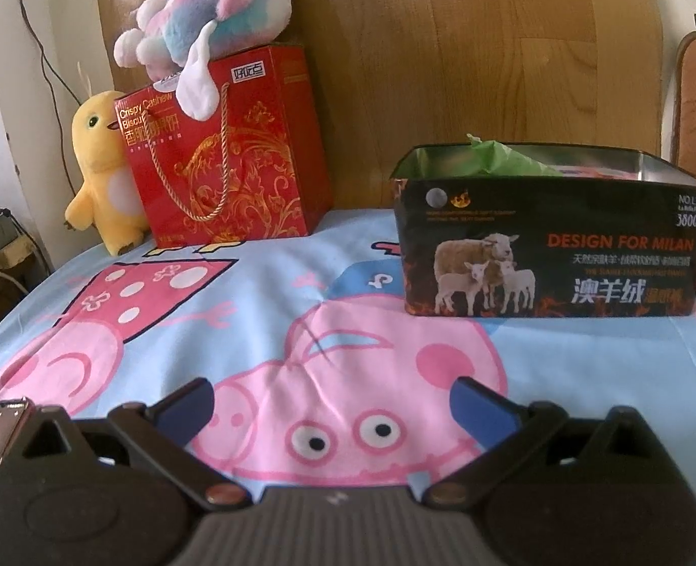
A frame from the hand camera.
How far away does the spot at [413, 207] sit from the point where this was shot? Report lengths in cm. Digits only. 19.0
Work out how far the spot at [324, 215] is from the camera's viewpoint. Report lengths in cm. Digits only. 41.6
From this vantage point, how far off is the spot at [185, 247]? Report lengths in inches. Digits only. 16.1
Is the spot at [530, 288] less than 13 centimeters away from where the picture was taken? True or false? false
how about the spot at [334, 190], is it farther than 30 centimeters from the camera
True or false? true
